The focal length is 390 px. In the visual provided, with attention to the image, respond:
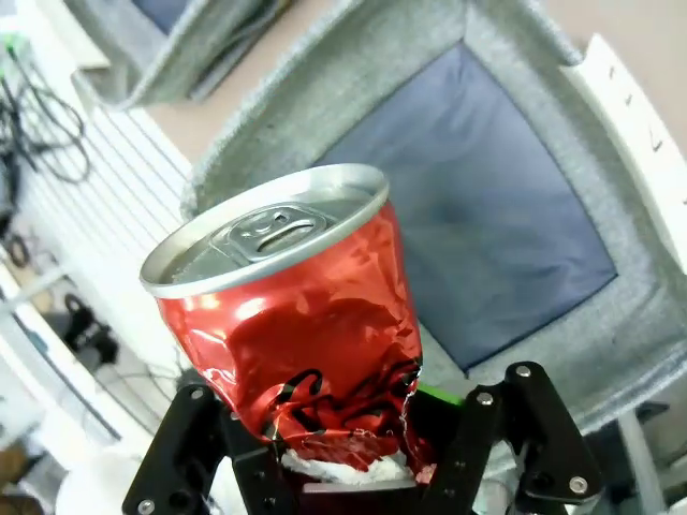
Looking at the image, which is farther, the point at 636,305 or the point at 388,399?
the point at 636,305

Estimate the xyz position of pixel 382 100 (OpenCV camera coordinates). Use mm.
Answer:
(27, -112, 251)

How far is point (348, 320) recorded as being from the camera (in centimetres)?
9.3

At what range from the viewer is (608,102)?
0.451 ft

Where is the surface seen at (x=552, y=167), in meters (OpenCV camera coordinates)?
(0.146, -0.067, 0.242)

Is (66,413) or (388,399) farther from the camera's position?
(66,413)

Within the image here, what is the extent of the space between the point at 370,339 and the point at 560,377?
0.241 metres

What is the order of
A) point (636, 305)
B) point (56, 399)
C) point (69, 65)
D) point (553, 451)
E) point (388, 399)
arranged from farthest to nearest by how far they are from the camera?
point (56, 399), point (636, 305), point (69, 65), point (388, 399), point (553, 451)

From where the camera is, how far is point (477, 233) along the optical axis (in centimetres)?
27.6

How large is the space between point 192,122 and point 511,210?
26.3 centimetres

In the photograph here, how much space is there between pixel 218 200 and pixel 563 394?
0.283m

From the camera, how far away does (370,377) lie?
0.325ft

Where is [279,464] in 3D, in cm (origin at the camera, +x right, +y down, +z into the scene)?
(-1.6, 5.0, 8.9)

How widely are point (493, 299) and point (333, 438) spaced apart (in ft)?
0.769

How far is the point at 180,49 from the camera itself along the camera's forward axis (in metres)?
0.192

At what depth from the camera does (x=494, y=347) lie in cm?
30.9

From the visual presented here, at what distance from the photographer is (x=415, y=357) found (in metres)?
0.105

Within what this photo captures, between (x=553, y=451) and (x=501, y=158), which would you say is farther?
(x=501, y=158)

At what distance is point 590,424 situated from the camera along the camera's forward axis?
20.7 centimetres

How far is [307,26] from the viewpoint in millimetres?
246

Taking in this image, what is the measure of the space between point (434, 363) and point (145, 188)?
0.451m

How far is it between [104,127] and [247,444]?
1.854 feet

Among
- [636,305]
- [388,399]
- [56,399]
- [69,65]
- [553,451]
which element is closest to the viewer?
[553,451]
